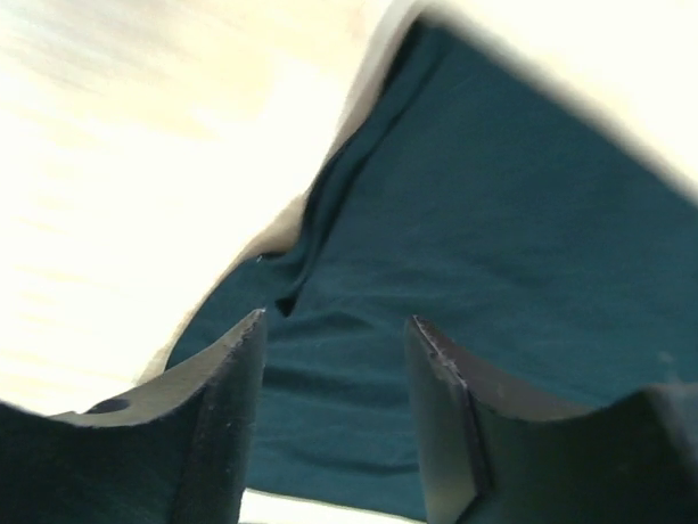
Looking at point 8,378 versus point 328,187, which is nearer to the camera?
point 328,187

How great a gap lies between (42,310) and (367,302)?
0.557ft

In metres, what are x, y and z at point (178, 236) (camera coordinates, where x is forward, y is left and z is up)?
(0.211, 0.081, 0.012)

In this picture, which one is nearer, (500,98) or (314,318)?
(500,98)

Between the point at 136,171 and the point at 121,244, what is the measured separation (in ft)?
0.133

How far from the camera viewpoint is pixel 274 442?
13.01 inches

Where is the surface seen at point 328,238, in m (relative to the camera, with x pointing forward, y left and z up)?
(0.219, 0.010, 0.011)

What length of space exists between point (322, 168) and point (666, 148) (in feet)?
0.545

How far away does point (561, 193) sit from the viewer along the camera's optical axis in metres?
0.220

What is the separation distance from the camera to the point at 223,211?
206 mm

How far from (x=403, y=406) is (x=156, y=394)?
0.258m

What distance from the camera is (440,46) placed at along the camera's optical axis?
0.561 ft

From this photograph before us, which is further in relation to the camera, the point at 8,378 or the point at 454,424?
the point at 8,378

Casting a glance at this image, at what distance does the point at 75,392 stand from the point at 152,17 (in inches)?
8.86

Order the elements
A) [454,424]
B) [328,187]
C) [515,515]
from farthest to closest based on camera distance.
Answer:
1. [328,187]
2. [454,424]
3. [515,515]

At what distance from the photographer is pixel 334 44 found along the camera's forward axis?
0.551ft

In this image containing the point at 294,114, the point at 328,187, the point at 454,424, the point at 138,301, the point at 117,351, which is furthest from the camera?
the point at 117,351

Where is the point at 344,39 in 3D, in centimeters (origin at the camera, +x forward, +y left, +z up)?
(16.7, 0.2, 8.3)

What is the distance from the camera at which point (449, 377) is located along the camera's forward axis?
0.303 feet

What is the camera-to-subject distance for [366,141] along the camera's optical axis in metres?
0.191

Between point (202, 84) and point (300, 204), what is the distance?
0.213 feet

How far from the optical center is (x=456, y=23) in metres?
0.168

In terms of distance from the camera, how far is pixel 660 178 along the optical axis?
22.3 cm
